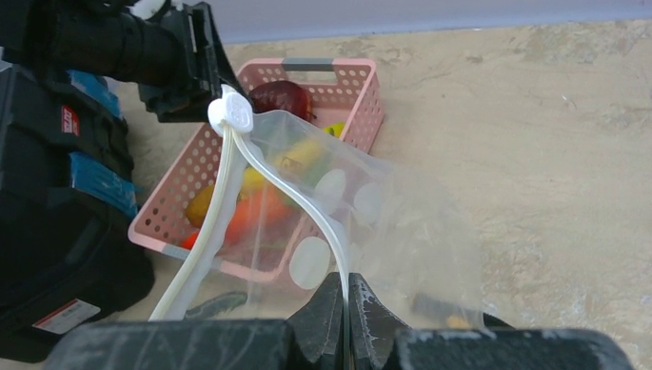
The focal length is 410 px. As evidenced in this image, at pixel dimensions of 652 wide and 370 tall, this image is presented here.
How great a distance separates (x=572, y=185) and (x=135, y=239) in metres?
0.468

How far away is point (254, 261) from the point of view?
42.7cm

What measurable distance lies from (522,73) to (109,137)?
22.73 inches

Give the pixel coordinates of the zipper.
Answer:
(320, 218)

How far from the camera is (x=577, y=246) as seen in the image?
0.376 metres

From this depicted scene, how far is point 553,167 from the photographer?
16.94 inches

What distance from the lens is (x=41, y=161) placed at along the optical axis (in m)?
0.446

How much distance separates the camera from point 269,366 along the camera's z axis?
32mm

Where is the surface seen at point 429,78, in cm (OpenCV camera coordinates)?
(14.6, -14.9, 57.0)

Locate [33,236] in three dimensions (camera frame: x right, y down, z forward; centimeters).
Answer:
(-27.2, 4.8, 40.0)

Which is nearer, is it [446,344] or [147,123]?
[446,344]

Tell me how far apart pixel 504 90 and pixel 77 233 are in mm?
515

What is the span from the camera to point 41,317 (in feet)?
1.509

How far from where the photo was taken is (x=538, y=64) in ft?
1.698

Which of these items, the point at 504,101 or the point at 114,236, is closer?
the point at 114,236

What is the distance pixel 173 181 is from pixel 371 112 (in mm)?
255

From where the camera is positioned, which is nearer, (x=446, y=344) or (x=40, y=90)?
(x=446, y=344)

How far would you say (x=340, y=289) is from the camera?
0.391 feet
